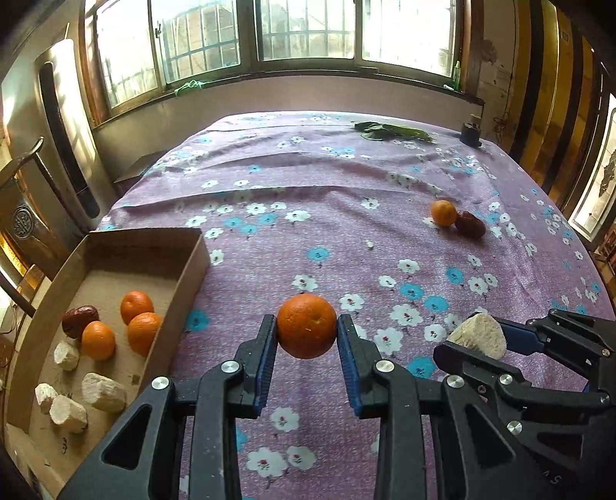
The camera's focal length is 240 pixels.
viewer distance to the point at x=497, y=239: 23.6 cm
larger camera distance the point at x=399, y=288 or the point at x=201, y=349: the point at x=399, y=288
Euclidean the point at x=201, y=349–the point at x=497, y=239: 35.4 cm
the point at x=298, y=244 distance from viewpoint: 23.8 cm
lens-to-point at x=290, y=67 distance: 102.9 cm
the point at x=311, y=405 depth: 13.8 cm
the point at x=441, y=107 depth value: 96.6 cm
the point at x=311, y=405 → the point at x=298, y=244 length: 15.2 cm
